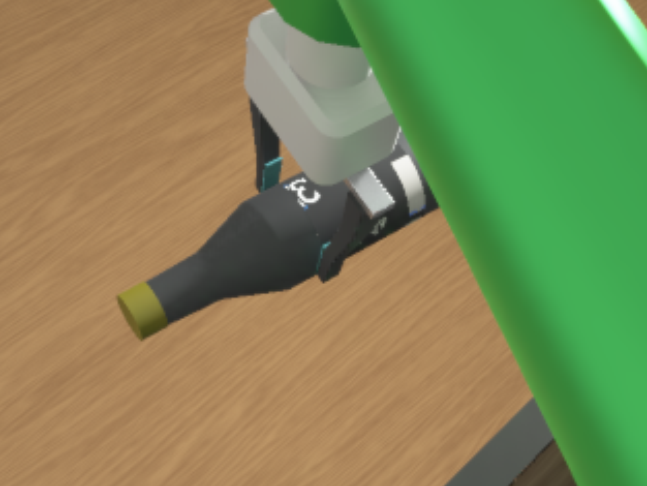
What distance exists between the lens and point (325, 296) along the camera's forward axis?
1.81m

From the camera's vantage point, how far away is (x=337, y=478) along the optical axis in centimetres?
163.3

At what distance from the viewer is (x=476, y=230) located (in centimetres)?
26.5

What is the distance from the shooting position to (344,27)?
0.42 metres

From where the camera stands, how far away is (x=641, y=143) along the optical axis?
24.3cm

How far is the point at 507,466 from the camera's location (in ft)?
1.53

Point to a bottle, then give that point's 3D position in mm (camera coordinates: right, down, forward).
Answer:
(273, 243), at (-28, 1, 611)
